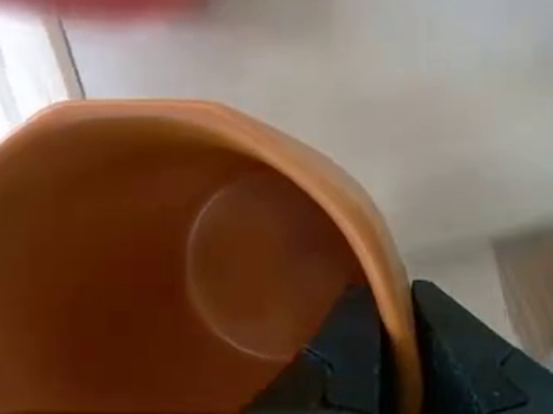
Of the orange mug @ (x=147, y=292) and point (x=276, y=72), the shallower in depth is the orange mug @ (x=147, y=292).
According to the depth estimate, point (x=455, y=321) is 0.082 meters from the camera.
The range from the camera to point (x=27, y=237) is 0.122 meters.
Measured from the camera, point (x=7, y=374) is 0.121 meters away.
